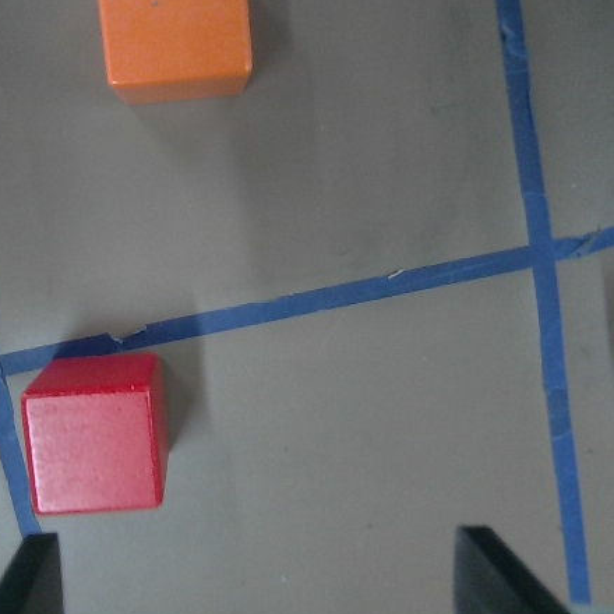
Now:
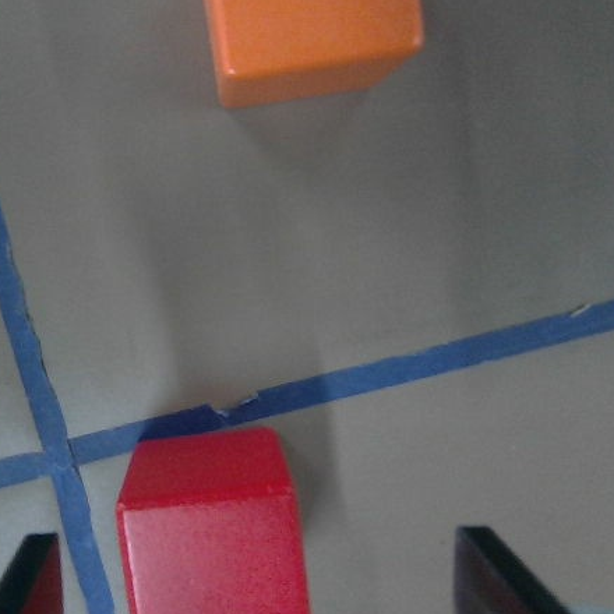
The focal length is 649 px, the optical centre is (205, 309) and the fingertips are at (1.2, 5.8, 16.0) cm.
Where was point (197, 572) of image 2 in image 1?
[78, 448]
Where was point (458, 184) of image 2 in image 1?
[304, 173]
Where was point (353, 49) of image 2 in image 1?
[200, 72]
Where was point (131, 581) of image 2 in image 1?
[31, 451]
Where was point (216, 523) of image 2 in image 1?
[94, 411]
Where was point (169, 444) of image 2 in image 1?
[74, 361]
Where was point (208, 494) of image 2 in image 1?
[88, 388]
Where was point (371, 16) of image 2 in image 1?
[214, 48]
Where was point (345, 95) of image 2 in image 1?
[219, 98]
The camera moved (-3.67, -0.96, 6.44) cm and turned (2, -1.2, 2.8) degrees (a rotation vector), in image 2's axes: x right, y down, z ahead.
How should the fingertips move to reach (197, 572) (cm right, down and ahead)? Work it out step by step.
Match in image 1: (78, 448)
Lens distortion: small
Corrected for the turn = (78, 448) rotated by (-2, 1.2, -2.8) degrees = (99, 477)
Shift in x = 99 - 197 = -98 px
Pixels from centre = 99 - 205 = -106 px
Depth = (focal length * move right - pixels from centre * move ahead) / shift = (649 * (-3.67) - (-106) * 6.44) / (-98) = (-2381.83 - (-682.64)) / (-98) = -1699.19 / (-98) = 17.3 cm
Right of the camera = (x - centre x) * depth / focal length = (197 - 205) * 17.3 / 649 = -0.2 cm
Down from the camera = (y - centre y) * depth / focal length = (572 - 309) * 17.3 / 649 = 7.0 cm
Offset = (right, down, depth) - fingertips = (-0.2, 7.0, 17.3) - (1.2, 5.8, 16.0) = (-1.4, 1.2, 1.3) cm
Would the fingertips close on that exact spot? maybe
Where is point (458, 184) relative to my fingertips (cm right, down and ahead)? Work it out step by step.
Match in image 1: (304, 173)
Lens distortion: small
Corrected for the turn = (304, 173) rotated by (-2, 1.2, -2.8) degrees = (311, 191)
Shift in x = 311 - 458 = -147 px
Pixels from centre = 311 - 205 = 106 px
Depth = (focal length * move right - pixels from centre * move ahead) / shift = (649 * (-3.67) - 106 * 6.44) / (-147) = (-2381.83 - 682.64) / (-147) = -3064.47 / (-147) = 20.8 cm
Right of the camera = (x - centre x) * depth / focal length = (458 - 205) * 20.8 / 649 = 8.1 cm
Down from the camera = (y - centre y) * depth / focal length = (184 - 309) * 20.8 / 649 = -4.0 cm
Offset = (right, down, depth) - fingertips = (8.1, -4.0, 20.8) - (1.2, 5.8, 16.0) = (6.9, -9.8, 4.8) cm
Would the fingertips close on that exact spot? no
